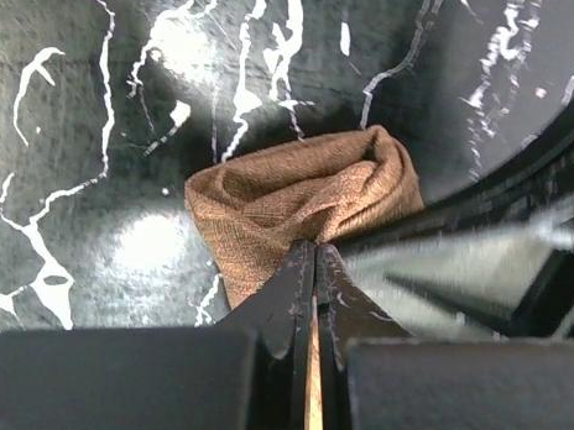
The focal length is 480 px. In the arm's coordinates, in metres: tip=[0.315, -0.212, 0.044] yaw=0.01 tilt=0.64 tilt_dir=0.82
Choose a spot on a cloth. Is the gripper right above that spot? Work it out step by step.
Cloth: at (329, 187)
Where the gripper would land: (277, 211)
Offset right in the picture ≈ 0.005 m
Offset up in the picture ≈ 0.020 m
Picture right, in the arm's axes = (cos(yaw), sin(yaw)) = (cos(0.01), sin(0.01)) = (1.000, 0.010)
Picture up, in the arm's axes = (-sin(yaw), cos(yaw)) = (-0.010, 1.000)
Move = offset right × picture right + offset up × picture up = 0.005 × (1.000, 0.010) + 0.020 × (-0.010, 1.000) = (0.005, 0.020) m
Target = tip + move = (0.315, -0.212) + (0.005, 0.020) = (0.320, -0.192) m
Distance to move = √(0.005² + 0.020²) = 0.021 m
Lined up (within 0.02 m)? 0.021 ≥ 0.02, so no
